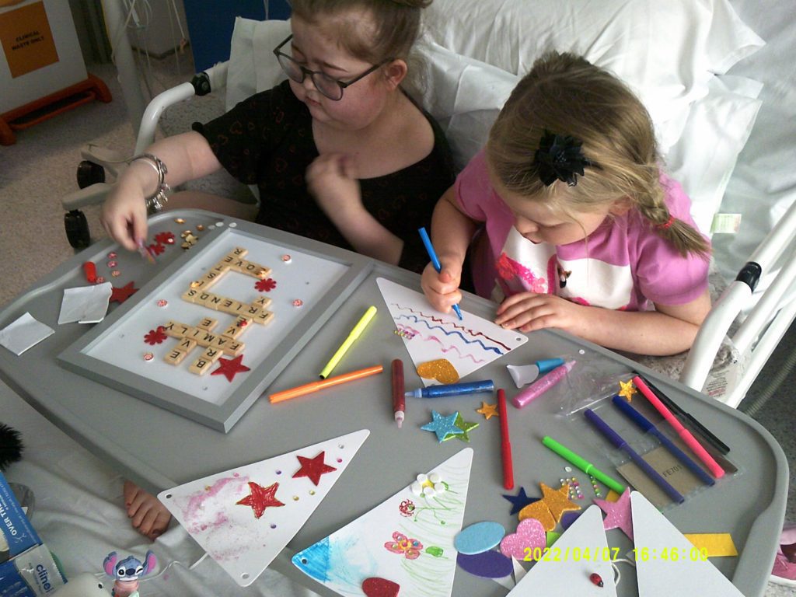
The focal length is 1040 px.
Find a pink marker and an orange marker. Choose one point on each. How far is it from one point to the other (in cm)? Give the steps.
Pink marker: at (680, 428), depth ≈ 105.4 cm
Orange marker: at (324, 384), depth ≈ 110.3 cm
Difference in the image plane ≈ 36.7 cm
Depth difference = 110.3 - 105.4 = 4.9 cm
Straight-line distance = sqrt(difference in the image plane^2 + depth difference^2) = sqrt(36.7^2 + 4.9^2) = 37.0 cm
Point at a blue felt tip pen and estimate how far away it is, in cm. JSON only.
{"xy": [661, 438], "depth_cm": 105.1}
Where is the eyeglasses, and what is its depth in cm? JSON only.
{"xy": [318, 75], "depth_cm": 136.7}
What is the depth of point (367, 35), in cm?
136.4
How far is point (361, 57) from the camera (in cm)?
137.0
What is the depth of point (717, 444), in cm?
103.8
